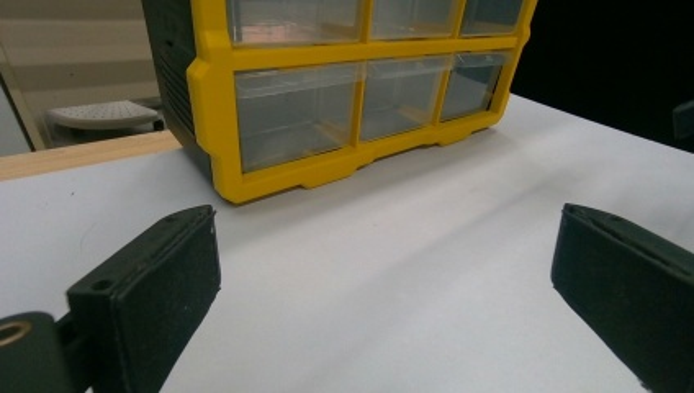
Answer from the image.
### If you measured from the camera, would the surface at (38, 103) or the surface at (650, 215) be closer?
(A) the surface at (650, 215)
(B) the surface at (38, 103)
A

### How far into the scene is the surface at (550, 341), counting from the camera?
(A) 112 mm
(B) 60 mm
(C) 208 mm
C

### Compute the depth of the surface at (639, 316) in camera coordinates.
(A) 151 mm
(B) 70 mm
B

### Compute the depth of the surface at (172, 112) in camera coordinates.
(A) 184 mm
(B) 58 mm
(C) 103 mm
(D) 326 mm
D

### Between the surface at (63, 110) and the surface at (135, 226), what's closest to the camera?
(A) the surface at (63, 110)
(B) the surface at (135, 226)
B

